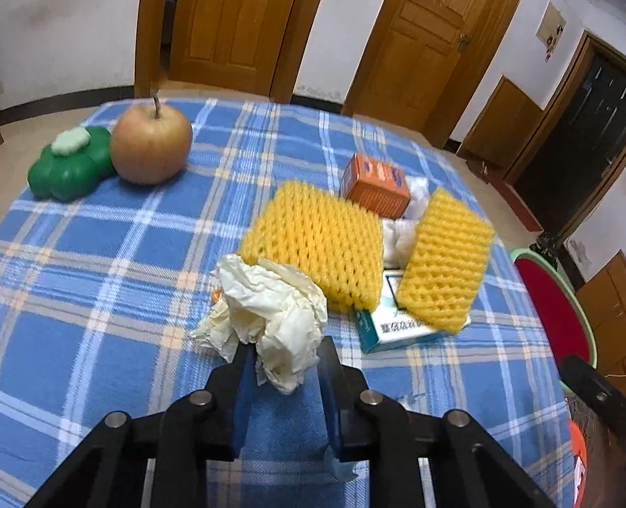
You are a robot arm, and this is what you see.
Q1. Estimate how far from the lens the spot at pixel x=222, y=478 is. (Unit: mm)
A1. 100 millimetres.

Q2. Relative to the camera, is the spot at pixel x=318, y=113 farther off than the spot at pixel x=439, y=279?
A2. Yes.

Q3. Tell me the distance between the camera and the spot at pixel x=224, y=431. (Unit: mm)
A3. 61 millimetres.

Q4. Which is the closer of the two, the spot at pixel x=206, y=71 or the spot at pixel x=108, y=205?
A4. The spot at pixel x=108, y=205.

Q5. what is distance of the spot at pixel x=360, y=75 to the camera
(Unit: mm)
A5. 1587 millimetres.

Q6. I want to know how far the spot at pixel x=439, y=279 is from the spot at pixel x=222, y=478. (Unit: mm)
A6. 164 millimetres.

